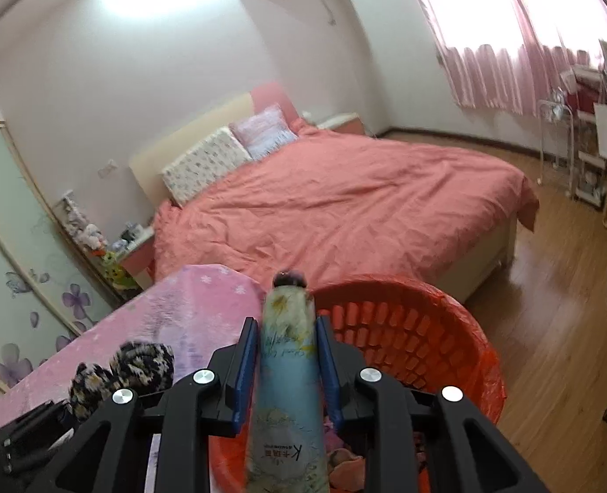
Between the red basket at 455,323 and the pale blue tube at 286,394, the distance is 0.19 meters.
From the look of it, the red basket at 455,323 is 0.21 meters from the camera.
In this image, the depth of the pale blue tube at 286,394 is roughly 0.09 meters.
The spot at pixel 92,274 sits 1.92 meters from the camera.
Between the spot at pixel 214,31 and the spot at pixel 385,169, the greater distance from the camera belongs to the spot at pixel 214,31.
Of the spot at pixel 299,65 and the spot at pixel 229,230, the one farther from the camera is the spot at pixel 299,65.
When the spot at pixel 308,134 and the spot at pixel 330,397 are compared by distance to the camera, the closer is the spot at pixel 330,397.
